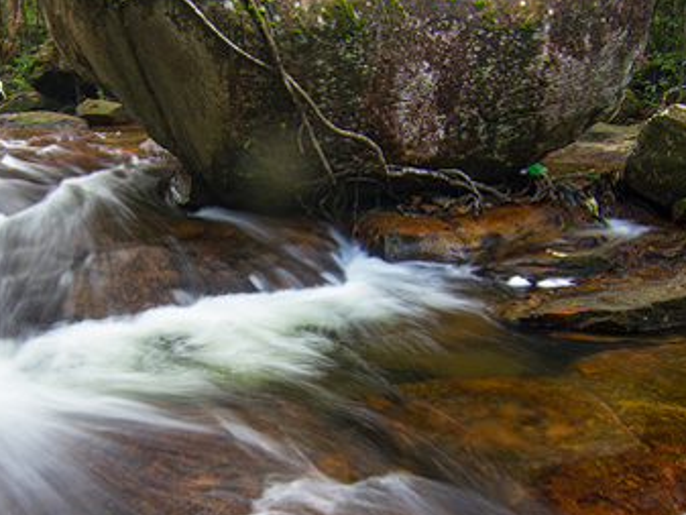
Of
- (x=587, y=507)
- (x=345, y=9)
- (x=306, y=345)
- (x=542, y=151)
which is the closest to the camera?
(x=587, y=507)

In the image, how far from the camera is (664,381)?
4368 mm

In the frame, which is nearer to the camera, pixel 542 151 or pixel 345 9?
pixel 345 9

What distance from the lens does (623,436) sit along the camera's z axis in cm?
376

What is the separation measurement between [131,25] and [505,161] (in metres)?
3.41

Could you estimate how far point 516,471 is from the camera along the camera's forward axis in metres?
3.56

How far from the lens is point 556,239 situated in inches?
272

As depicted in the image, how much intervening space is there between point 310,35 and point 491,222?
7.44 feet

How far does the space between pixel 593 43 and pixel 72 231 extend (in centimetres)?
469

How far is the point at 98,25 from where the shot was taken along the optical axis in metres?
6.47

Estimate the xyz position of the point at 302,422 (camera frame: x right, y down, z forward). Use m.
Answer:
(-0.22, 0.89, 4.07)

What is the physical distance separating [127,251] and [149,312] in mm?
962

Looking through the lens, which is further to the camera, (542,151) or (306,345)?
(542,151)

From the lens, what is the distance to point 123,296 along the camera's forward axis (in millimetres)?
5712

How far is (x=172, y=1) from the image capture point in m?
5.98

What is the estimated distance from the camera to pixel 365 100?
6.43m

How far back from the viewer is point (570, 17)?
6770 millimetres

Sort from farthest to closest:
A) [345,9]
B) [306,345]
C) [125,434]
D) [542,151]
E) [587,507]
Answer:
[542,151], [345,9], [306,345], [125,434], [587,507]

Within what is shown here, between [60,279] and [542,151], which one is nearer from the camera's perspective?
[60,279]

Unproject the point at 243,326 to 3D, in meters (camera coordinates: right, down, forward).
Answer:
(-0.73, 0.50, 5.48)

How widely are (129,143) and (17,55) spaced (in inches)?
330

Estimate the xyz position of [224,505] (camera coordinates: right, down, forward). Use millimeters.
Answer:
(-520, 1097, 3243)

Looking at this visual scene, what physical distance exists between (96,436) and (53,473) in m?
0.39
